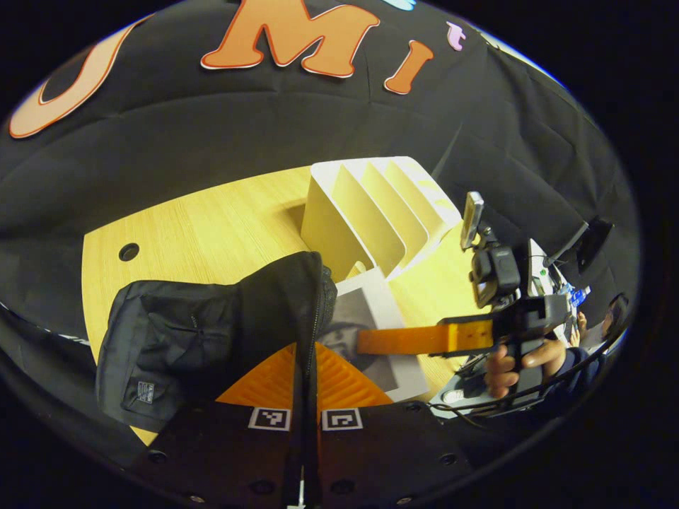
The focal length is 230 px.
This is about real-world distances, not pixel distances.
[INFO] pixel (288, 129) / pixel (163, 324) distance: 558 mm.
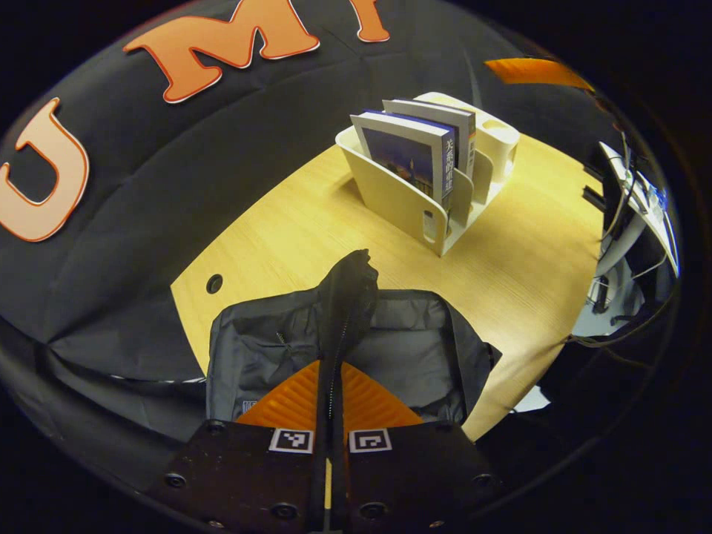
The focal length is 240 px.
[INFO] pixel (291, 185) / pixel (386, 337) distance: 497 mm.
